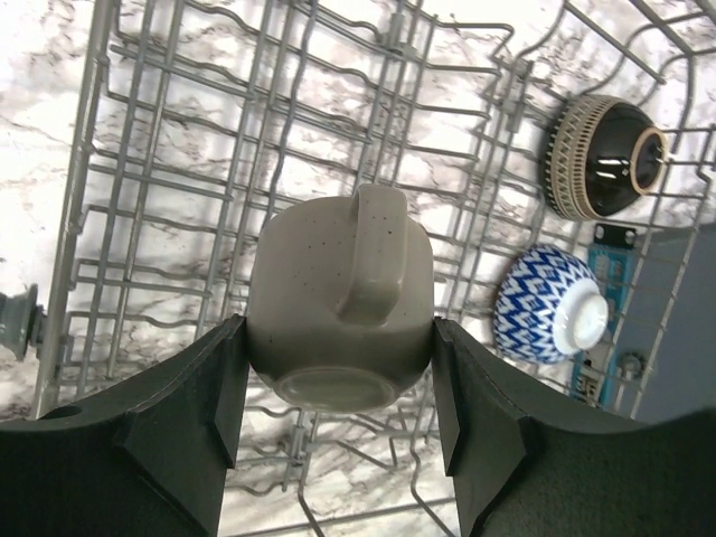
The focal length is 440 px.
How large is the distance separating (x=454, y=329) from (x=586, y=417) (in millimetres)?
64

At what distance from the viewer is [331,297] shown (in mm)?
121

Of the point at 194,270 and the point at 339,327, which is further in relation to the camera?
the point at 194,270

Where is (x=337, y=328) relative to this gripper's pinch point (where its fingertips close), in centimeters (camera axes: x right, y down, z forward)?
(0.0, -0.4, -2.9)

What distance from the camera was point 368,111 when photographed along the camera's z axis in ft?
0.988

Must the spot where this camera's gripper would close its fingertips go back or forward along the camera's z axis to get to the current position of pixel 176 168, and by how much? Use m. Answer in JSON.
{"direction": "forward", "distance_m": 0.097}

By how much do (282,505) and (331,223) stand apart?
294 millimetres

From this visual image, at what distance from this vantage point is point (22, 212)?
220 millimetres

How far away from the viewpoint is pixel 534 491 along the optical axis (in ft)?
0.209

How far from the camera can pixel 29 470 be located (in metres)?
0.051

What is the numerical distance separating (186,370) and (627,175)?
373 millimetres

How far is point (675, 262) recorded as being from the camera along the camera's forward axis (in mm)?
459

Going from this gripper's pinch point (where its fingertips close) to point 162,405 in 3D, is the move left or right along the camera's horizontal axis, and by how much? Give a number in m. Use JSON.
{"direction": "left", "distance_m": 0.030}

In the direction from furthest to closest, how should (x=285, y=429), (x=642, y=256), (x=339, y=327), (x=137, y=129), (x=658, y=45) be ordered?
(x=658, y=45), (x=642, y=256), (x=285, y=429), (x=137, y=129), (x=339, y=327)

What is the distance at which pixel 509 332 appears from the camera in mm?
385

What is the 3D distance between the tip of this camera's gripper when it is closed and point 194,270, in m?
0.154

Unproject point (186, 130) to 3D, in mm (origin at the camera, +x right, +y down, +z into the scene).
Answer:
(-100, -82, 248)

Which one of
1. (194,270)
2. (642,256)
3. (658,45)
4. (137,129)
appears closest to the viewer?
(137,129)

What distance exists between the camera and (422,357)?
134mm

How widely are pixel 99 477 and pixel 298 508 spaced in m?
0.331

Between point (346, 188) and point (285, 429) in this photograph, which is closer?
point (346, 188)

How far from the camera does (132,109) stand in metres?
0.224

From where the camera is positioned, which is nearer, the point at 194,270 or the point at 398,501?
the point at 194,270

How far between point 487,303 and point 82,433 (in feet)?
1.227

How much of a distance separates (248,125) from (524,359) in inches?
11.96

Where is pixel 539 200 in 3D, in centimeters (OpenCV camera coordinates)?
(16.4, -6.7, 40.3)

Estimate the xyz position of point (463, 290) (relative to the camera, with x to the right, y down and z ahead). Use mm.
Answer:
(88, 14, 381)
